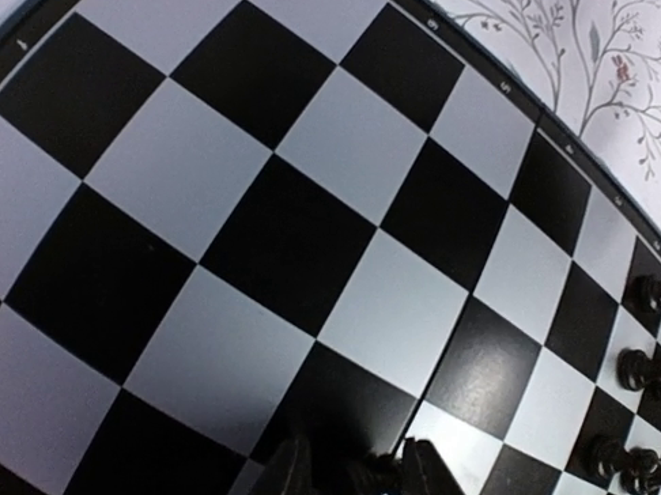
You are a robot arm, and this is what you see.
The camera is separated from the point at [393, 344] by 111 mm.
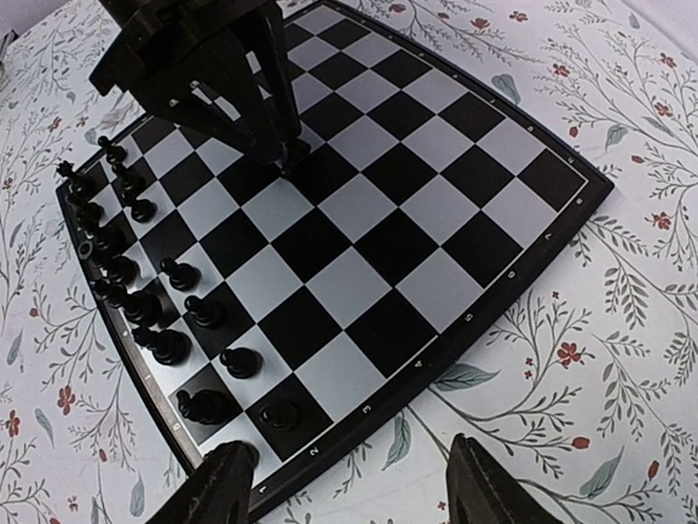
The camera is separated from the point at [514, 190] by 214 mm.
